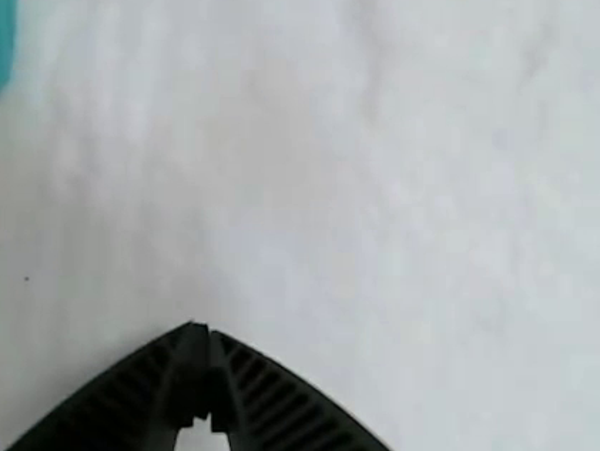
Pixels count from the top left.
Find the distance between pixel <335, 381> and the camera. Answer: About 13.0 centimeters.
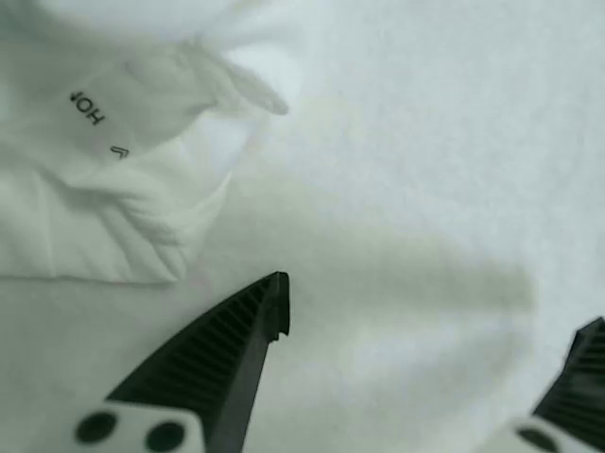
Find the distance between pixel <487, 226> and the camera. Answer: About 12.7 centimeters.
